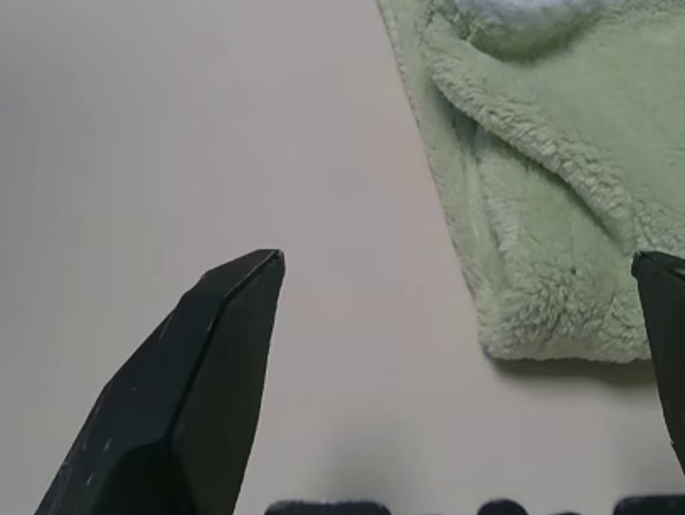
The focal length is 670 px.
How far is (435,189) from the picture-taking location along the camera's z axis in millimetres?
211

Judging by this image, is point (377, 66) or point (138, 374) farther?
point (377, 66)

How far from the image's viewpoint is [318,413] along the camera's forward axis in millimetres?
169

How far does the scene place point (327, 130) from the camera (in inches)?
8.81

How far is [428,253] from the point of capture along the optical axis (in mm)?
197

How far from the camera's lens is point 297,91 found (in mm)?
234

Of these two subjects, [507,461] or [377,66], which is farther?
[377,66]

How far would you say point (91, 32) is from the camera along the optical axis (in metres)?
0.248

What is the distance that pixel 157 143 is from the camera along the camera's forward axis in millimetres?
218

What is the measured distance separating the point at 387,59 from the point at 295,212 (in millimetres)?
80

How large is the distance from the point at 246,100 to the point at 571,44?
0.386ft

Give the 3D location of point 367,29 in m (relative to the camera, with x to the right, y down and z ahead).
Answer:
(0.010, -0.090, 0.255)

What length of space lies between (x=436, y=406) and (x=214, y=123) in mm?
120

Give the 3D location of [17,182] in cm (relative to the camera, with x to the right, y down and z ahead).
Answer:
(-10.0, -2.3, 20.8)

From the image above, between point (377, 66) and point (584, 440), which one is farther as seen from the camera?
point (377, 66)

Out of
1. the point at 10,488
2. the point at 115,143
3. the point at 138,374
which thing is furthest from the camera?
the point at 115,143

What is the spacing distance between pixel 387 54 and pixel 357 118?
0.037m

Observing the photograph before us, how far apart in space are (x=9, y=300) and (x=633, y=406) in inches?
6.72

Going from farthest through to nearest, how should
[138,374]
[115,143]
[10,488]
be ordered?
[115,143] > [10,488] > [138,374]

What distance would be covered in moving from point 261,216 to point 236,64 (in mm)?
71

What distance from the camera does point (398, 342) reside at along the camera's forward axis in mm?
181

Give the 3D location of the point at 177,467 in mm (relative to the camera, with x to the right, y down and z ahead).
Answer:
(-20, 25, 81)

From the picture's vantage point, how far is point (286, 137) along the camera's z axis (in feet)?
0.727
